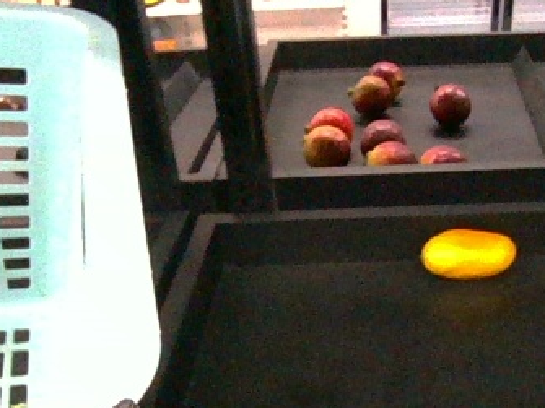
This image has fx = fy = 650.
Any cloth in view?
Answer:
no
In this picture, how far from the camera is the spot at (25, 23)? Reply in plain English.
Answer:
The spot at (25, 23) sits about 0.365 meters away.
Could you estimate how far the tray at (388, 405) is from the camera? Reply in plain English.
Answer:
Approximately 0.637 meters.
